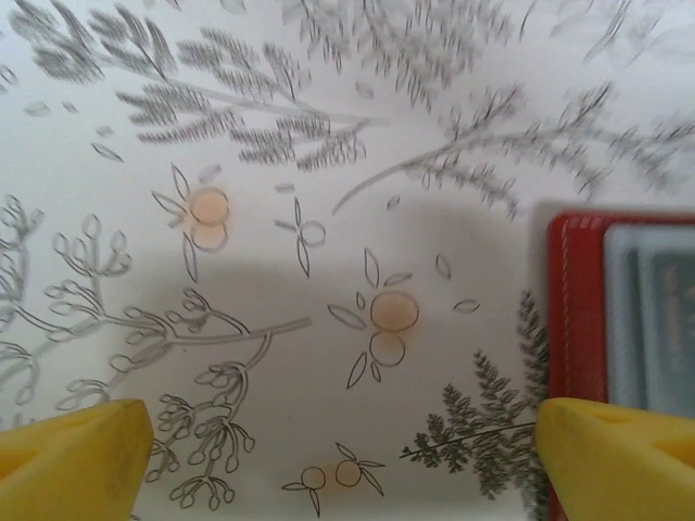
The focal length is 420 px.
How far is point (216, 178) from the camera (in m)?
0.118
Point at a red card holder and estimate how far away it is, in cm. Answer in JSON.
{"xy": [576, 232], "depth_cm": 11.3}
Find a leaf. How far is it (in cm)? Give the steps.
Position in the image: (341, 314)
Edges: (329, 305), (364, 328)
Size in the image = sqrt((364 - 329)^2 + (328 - 305)^2) = 42 px
Actual size: about 1.1 cm
Distance from the camera = focal length * actual size / size in the image = 420 * 1.1 / 42 = 11.0 cm
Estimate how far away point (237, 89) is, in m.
0.121
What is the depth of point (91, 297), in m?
0.114
